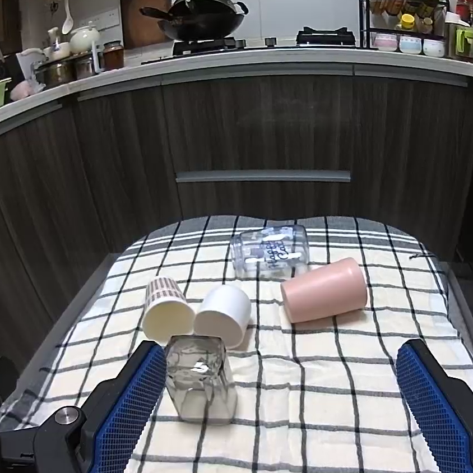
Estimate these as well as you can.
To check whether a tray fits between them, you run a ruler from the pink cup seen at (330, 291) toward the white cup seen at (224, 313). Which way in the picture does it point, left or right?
Left.

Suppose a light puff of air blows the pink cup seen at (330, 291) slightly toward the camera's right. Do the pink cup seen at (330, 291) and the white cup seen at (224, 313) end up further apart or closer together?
Further apart.

